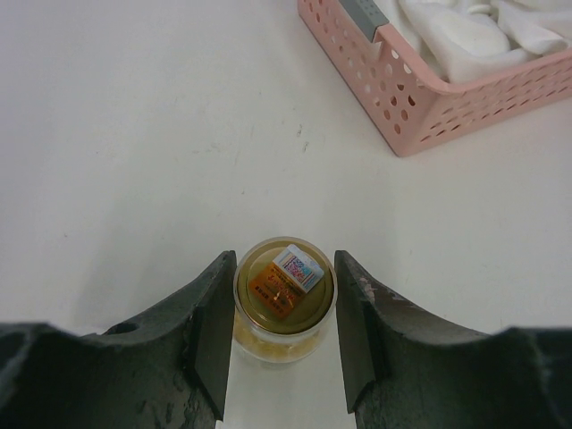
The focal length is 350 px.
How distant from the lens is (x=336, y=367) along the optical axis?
206 mm

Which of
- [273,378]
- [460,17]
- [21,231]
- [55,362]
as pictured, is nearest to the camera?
[55,362]

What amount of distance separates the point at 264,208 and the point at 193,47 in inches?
6.82

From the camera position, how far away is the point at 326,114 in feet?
0.954

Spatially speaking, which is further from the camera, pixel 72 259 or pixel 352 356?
pixel 72 259

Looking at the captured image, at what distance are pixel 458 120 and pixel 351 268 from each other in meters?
0.191

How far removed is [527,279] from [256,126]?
22.9 centimetres

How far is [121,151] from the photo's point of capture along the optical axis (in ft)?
0.843

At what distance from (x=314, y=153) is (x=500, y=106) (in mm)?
152

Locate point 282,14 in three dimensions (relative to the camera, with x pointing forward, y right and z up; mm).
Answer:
(342, -9, 197)

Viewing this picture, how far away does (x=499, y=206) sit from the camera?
10.51 inches

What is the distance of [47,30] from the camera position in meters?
0.304

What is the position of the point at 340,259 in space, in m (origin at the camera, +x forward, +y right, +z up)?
(0.135, 0.019, -0.018)

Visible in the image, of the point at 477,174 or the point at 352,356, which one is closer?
the point at 352,356

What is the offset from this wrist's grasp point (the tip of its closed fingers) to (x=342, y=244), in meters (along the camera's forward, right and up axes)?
(0.092, 0.038, -0.002)

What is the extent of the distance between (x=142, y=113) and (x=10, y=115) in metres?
0.097

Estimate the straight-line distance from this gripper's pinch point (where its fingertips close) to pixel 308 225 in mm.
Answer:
97

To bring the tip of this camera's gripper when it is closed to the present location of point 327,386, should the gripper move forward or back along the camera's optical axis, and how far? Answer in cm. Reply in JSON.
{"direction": "forward", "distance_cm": 5.2}

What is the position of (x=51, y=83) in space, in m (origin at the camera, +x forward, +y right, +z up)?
(0.279, -0.195, 0.106)

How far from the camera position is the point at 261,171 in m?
0.261

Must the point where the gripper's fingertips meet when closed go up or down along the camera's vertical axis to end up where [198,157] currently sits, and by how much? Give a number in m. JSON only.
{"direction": "up", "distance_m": 0.061}

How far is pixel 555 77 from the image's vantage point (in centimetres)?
26.4

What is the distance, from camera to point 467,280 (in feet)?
0.780

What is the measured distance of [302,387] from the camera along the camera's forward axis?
200mm

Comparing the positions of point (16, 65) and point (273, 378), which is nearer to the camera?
point (273, 378)

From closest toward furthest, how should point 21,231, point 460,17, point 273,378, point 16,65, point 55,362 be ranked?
1. point 55,362
2. point 273,378
3. point 21,231
4. point 460,17
5. point 16,65

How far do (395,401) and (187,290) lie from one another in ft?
0.202
